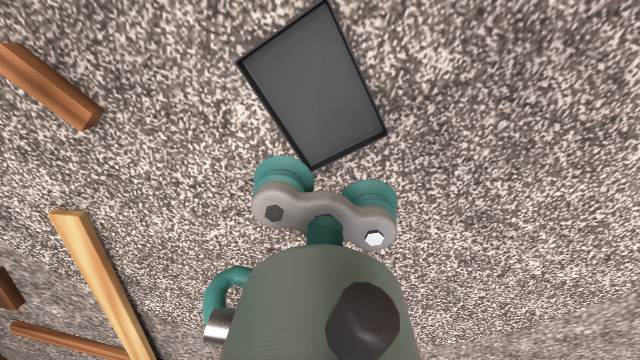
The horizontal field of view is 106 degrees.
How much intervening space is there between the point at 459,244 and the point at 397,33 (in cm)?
47.3

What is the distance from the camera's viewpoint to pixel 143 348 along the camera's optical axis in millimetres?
821

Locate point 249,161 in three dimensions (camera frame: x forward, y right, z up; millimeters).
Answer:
(475, -139, 36)

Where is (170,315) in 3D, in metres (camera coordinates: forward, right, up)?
(0.783, -0.485, -0.439)

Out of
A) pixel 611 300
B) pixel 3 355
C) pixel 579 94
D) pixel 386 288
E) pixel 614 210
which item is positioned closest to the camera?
pixel 386 288

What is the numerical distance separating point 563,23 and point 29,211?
1.096m

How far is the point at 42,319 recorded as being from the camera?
833 mm

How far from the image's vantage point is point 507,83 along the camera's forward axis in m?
0.382

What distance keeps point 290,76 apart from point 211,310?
381 mm

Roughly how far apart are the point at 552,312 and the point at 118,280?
1229 millimetres

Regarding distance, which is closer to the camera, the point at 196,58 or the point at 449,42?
the point at 449,42

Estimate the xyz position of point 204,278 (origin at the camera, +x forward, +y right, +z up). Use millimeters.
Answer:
(674, -323, -275)

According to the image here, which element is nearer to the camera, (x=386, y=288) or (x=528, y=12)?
(x=386, y=288)

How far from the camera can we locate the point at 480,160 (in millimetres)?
453

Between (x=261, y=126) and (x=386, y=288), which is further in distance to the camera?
(x=261, y=126)

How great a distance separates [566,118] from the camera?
1.332 feet

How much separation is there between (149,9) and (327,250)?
18.34 inches

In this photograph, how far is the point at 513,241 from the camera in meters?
0.553

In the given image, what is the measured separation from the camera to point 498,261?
589mm

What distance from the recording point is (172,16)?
13.99 inches

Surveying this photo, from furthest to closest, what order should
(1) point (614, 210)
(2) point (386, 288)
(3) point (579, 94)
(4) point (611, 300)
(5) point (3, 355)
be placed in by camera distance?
(5) point (3, 355) > (4) point (611, 300) > (1) point (614, 210) > (3) point (579, 94) > (2) point (386, 288)

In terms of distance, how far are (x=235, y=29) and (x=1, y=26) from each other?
0.365 m

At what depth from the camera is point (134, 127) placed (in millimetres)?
449
